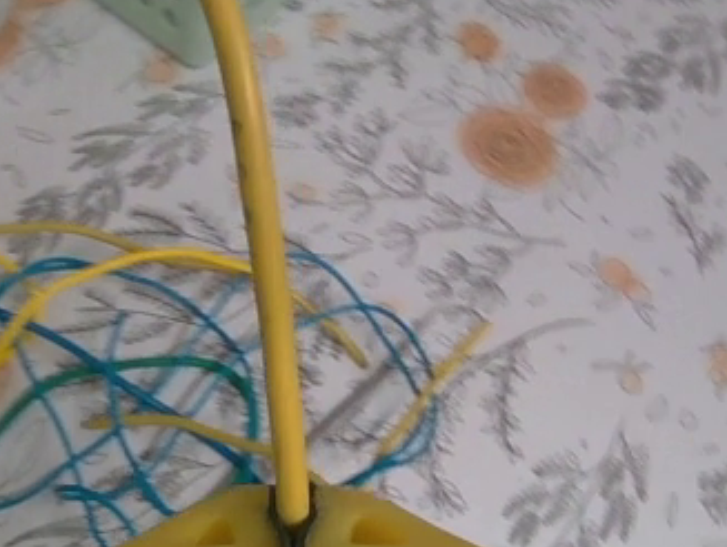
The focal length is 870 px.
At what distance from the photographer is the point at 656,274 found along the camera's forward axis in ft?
1.116

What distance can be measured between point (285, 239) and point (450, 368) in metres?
0.072

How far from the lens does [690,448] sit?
30.8cm

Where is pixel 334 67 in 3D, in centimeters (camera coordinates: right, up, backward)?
(-1.2, 8.5, -35.2)

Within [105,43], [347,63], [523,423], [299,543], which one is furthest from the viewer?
[347,63]

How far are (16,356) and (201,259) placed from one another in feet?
0.222

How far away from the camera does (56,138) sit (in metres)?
0.306

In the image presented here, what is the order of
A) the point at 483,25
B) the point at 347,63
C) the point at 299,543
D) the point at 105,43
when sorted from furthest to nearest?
the point at 483,25, the point at 347,63, the point at 105,43, the point at 299,543

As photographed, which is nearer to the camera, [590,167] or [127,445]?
[127,445]

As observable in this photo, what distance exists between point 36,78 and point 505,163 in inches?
7.31

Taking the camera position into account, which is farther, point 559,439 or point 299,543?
point 559,439

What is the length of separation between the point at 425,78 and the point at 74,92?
143 millimetres

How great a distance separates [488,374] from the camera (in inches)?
11.93

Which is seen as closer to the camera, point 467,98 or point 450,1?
point 467,98

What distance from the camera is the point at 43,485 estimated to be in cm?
25.0

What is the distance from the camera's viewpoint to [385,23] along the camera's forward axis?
1.216 feet

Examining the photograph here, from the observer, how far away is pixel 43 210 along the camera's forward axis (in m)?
0.291

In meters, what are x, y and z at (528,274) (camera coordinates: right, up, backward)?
(0.059, 0.000, -0.326)

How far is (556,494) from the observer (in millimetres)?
288

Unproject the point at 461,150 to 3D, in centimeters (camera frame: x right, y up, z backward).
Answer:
(3.8, 4.9, -34.7)

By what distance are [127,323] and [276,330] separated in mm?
213

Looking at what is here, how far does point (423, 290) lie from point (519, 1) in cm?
16.3

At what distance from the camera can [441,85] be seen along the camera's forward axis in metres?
0.361
